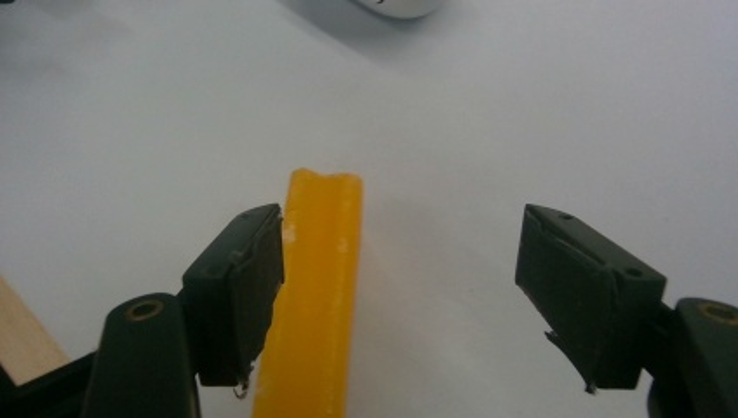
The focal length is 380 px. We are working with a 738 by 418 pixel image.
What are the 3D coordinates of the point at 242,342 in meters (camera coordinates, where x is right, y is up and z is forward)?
(-0.024, -0.025, 0.071)

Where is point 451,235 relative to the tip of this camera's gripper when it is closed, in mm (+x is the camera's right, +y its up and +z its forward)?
(37, -8, 95)

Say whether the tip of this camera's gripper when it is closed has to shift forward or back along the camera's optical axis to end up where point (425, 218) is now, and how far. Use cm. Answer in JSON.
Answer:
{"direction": "forward", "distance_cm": 9.9}

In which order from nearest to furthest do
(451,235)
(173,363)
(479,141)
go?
(173,363) → (451,235) → (479,141)

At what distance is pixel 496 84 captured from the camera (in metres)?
0.246

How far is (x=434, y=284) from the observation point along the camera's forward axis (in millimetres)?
198

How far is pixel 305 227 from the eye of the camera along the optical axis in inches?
5.40

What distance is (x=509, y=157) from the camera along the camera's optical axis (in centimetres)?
22.6

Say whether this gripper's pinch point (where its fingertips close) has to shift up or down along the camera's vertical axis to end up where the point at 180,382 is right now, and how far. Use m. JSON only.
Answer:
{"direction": "down", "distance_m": 0.017}

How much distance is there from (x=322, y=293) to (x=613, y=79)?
243 mm

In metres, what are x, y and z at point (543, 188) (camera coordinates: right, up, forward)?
(0.102, 0.011, 0.218)

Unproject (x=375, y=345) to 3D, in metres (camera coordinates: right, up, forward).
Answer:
(0.003, -0.068, 0.187)

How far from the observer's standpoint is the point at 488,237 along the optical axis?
0.207 m

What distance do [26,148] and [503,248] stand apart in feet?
0.929

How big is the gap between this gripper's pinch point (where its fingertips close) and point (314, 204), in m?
0.042

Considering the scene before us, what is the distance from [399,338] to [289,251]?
8.5cm

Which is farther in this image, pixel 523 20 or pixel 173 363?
pixel 523 20

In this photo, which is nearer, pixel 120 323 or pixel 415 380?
pixel 120 323

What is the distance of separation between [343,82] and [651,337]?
21.7 cm

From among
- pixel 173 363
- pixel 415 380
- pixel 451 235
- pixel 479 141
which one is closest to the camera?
pixel 173 363

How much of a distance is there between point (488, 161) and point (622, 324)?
168 millimetres

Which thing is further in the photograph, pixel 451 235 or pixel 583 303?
pixel 451 235

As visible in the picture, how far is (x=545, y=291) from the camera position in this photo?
8.6cm

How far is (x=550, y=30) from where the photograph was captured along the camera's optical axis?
26.4cm

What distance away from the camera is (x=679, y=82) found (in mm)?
248

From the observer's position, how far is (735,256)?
0.204 metres

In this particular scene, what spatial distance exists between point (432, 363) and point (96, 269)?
18.1 cm
